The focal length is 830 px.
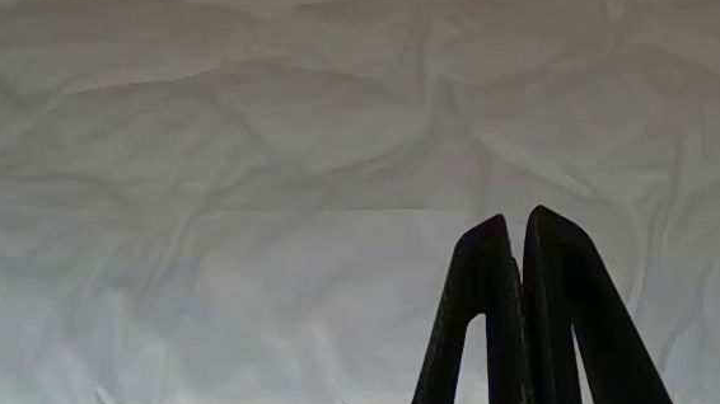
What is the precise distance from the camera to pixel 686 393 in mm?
426

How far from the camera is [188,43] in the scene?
28.68 inches

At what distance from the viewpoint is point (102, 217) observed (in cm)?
54.4

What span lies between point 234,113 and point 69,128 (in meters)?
0.119

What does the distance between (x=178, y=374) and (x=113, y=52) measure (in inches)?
13.98

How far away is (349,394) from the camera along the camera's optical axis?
0.448m

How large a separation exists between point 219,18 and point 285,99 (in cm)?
16.3

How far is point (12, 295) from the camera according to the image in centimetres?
50.2

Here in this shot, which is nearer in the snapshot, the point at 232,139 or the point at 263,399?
the point at 263,399

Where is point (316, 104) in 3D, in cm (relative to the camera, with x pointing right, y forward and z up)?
(-3.1, 63.2, 7.0)

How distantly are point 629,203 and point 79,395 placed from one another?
34.7cm

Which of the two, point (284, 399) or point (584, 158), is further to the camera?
point (584, 158)

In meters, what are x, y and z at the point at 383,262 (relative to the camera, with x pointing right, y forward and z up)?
(0.014, 0.484, -0.036)

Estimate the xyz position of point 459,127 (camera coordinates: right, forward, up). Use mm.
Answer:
(71, 590, 51)

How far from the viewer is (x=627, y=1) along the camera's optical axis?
0.733m

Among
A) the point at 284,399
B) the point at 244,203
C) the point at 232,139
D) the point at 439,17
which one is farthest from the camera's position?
the point at 439,17

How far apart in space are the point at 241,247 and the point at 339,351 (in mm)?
98

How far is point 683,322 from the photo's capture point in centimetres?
44.8

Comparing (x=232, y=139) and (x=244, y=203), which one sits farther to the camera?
(x=232, y=139)

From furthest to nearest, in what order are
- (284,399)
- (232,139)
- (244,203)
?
1. (232,139)
2. (244,203)
3. (284,399)

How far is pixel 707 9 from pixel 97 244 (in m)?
0.537

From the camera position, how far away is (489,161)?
0.553 m

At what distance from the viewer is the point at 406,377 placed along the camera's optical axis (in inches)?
17.39
